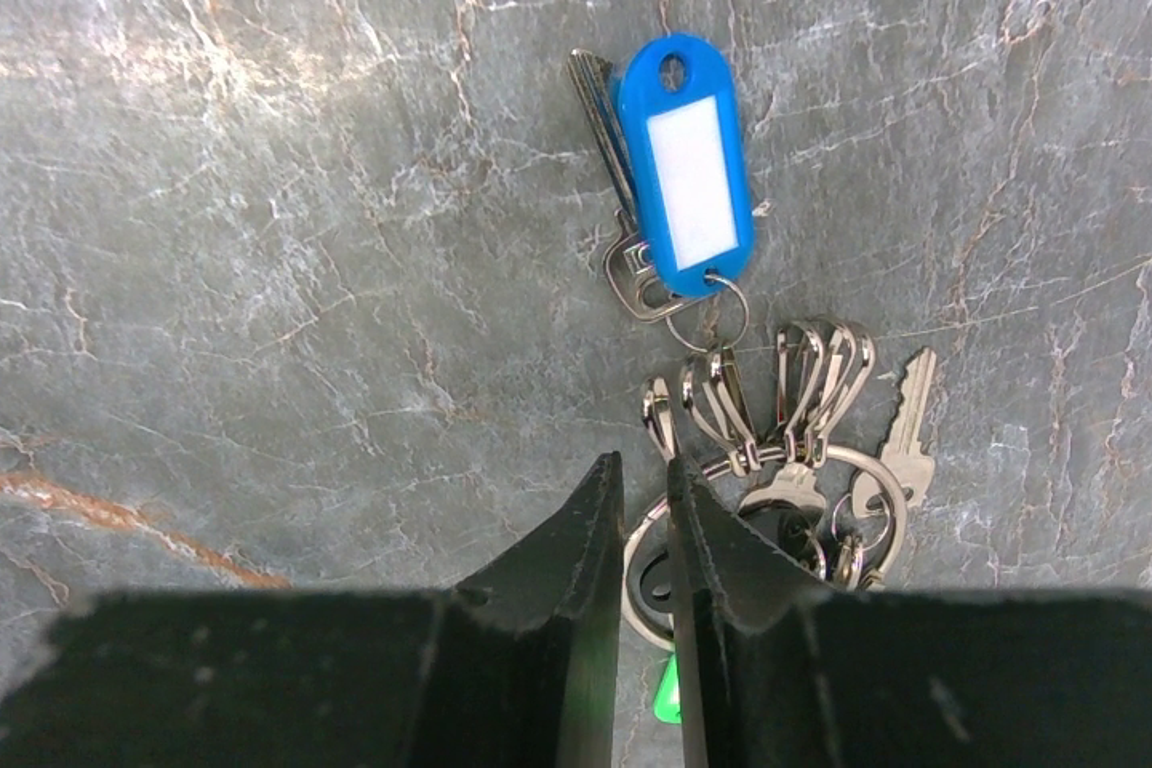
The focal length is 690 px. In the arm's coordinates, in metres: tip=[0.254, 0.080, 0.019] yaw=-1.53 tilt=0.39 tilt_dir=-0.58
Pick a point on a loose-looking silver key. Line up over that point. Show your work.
Loose-looking silver key: pixel (911, 421)
Where the gripper would land: (630, 427)
Gap right in the picture ≈ 0.073 m
Gap up in the picture ≈ -0.008 m
Picture right, in the arm's axes = (cos(yaw), sin(yaw)) = (cos(-1.53), sin(-1.53)) = (0.041, -0.999)
Picture up, in the arm's axes = (-sin(yaw), cos(yaw)) = (0.999, 0.041)
Move = gap right * picture right + gap up * picture up = 0.073 * (0.041, -0.999) + (-0.008) * (0.999, 0.041) = (-0.005, -0.073) m
Target = tip + move = (0.254, 0.080) + (-0.005, -0.073) = (0.249, 0.007) m
Distance to move = sqrt((-0.005)^2 + (-0.073)^2) = 0.073 m
Lined up to begin with (within 0.02 m)? 0.073 >= 0.02, so no
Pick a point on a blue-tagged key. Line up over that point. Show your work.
Blue-tagged key: pixel (688, 160)
Where the gripper would land: (630, 427)
Gap right in the picture ≈ 0.010 m
Gap up in the picture ≈ 0.062 m
Picture right, in the arm's axes = (cos(yaw), sin(yaw)) = (cos(-1.53), sin(-1.53)) = (0.041, -0.999)
Picture up, in the arm's axes = (-sin(yaw), cos(yaw)) = (0.999, 0.041)
Move = gap right * picture right + gap up * picture up = 0.010 * (0.041, -0.999) + 0.062 * (0.999, 0.041) = (0.062, -0.007) m
Target = tip + move = (0.254, 0.080) + (0.062, -0.007) = (0.316, 0.073) m
Distance to move = sqrt(0.062^2 + (-0.007)^2) = 0.062 m
Lined up to begin with (within 0.02 m)? 0.062 >= 0.02, so no
